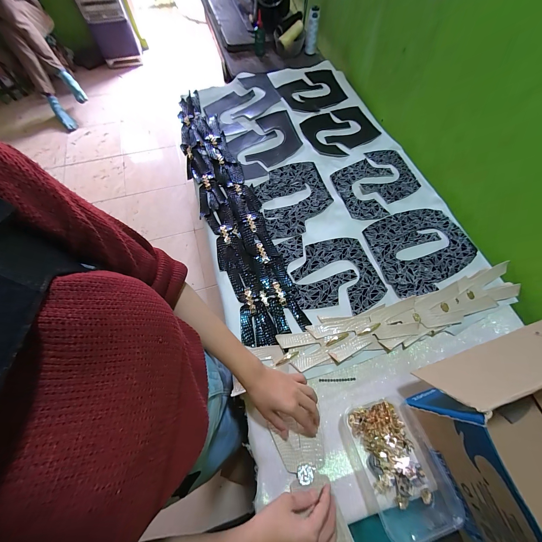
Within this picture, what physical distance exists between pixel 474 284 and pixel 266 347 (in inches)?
19.06

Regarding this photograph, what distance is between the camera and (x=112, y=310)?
0.17 meters

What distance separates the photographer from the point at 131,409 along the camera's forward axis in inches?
6.48

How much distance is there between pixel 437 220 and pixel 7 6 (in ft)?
8.65

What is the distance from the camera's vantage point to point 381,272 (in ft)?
1.75

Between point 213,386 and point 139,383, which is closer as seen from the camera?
point 139,383

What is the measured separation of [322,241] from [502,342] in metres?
0.37

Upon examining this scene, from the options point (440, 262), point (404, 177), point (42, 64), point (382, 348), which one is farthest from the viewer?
point (42, 64)

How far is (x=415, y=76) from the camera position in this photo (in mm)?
673

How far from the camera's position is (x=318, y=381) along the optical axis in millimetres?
455

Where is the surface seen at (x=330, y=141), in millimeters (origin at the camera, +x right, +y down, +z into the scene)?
(185, -402, 718)

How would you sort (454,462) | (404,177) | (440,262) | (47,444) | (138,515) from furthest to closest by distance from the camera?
1. (404,177)
2. (440,262)
3. (454,462)
4. (138,515)
5. (47,444)

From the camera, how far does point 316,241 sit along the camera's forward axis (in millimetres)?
564

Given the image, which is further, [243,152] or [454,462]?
[243,152]

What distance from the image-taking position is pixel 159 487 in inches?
7.17

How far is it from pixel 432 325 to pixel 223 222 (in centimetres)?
53.2

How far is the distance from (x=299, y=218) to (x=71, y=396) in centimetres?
54.3

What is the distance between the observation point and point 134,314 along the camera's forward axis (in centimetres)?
18.7

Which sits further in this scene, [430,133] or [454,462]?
[430,133]

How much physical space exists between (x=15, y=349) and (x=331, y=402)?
1.499ft

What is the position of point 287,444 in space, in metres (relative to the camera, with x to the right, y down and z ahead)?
(0.030, 0.306, 0.407)

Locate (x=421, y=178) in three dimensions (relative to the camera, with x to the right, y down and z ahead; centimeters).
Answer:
(42.7, -26.1, 65.4)

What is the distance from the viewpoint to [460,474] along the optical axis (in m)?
0.32
